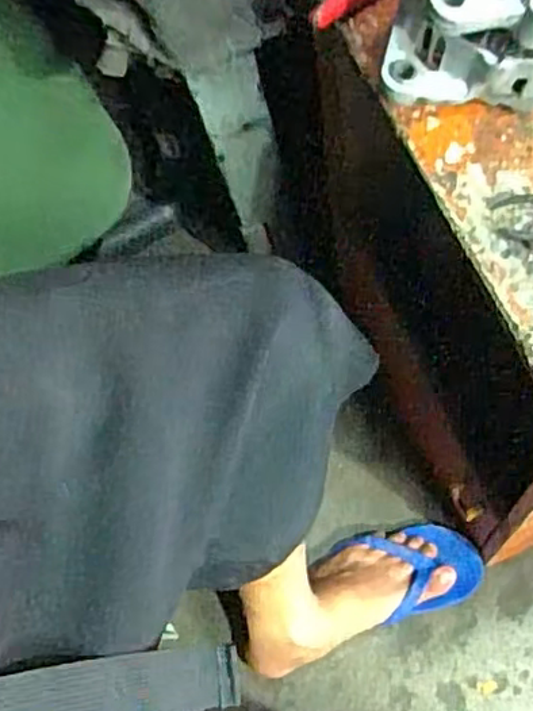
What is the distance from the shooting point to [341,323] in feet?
1.937

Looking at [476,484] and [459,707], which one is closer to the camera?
[459,707]

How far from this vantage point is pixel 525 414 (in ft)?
2.897

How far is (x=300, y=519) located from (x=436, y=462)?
345 mm

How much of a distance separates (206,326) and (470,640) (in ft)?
1.950

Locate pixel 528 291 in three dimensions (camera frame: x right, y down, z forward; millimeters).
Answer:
(169, -40, 490)

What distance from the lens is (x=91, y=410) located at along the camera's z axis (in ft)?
1.360

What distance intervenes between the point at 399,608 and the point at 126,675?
553 mm

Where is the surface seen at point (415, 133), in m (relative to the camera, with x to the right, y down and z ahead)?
(0.107, -0.153, 0.556)

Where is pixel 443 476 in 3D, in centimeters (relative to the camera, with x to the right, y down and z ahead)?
(22.1, 15.3, 94.1)

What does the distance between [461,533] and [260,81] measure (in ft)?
1.748

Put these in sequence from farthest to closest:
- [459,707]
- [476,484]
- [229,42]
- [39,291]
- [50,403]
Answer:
[476,484] > [459,707] > [229,42] > [39,291] > [50,403]

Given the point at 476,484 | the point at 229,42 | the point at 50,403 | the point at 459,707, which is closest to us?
the point at 50,403

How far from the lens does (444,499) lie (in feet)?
3.079

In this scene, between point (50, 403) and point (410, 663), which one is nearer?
point (50, 403)

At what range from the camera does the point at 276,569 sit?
69.6 centimetres

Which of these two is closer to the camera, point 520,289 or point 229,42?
point 520,289

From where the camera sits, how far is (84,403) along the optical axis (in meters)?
0.414

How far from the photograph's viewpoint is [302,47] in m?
0.696

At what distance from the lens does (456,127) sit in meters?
0.551

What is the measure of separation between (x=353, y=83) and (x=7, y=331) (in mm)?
428

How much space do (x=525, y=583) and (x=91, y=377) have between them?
0.657 m

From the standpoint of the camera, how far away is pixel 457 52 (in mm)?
492
